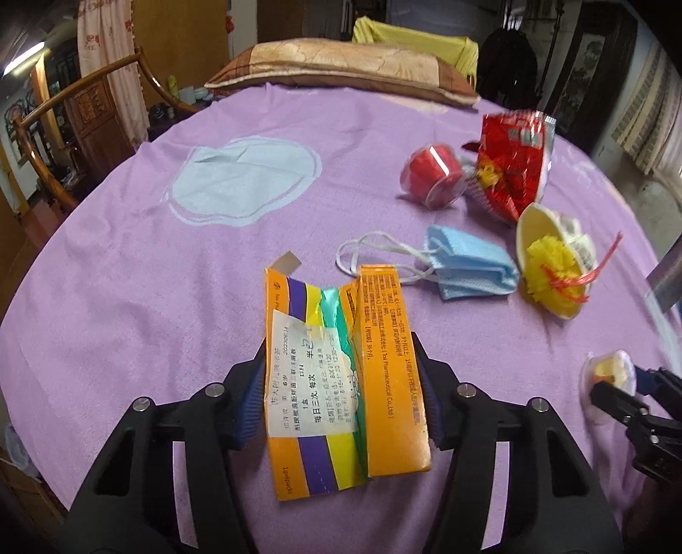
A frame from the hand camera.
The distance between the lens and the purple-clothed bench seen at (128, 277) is 14.2 cm.
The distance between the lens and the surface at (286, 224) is 18.6 cm.
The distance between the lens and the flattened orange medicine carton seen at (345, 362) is 11.4 cm.
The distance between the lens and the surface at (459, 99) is 43.4 cm.
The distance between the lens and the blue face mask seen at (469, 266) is 14.1 cm.
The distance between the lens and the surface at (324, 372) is 10.7 cm.
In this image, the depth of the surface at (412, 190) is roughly 20.1 cm.
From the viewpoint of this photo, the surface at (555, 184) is 29.4 cm away.
